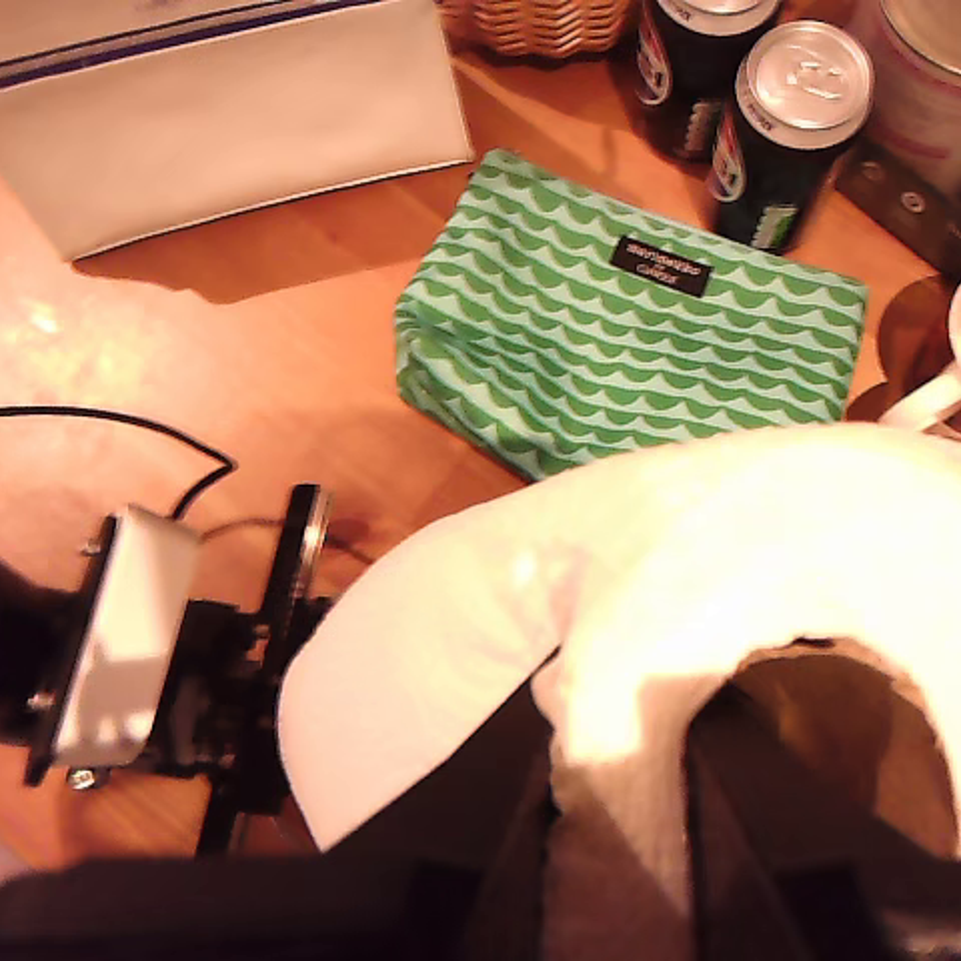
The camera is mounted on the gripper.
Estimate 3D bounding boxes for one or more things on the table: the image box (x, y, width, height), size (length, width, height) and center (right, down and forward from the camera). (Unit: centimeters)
- green patterned pouch: [394, 150, 473, 328], [21.5, 15.6, 5.0], [7.3, -6.6, 45.2] cm

